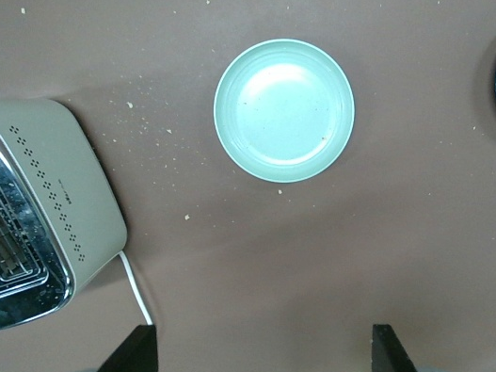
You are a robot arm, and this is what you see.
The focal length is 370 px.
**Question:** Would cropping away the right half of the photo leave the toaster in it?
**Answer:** yes

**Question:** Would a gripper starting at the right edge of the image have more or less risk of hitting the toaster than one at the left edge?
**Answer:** less

